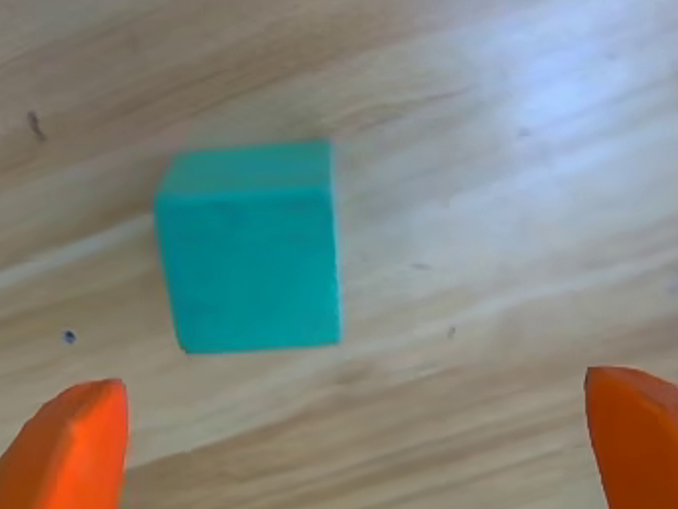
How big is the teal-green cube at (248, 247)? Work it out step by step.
Real size ≈ 5.3 cm
Opposite edges: (240, 148), (257, 351)
Size in pixels = √((257 − 240)² + (351 − 148)²) = 204 px
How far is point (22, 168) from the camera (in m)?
0.210
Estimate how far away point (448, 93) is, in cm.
19.7
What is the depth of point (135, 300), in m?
0.230
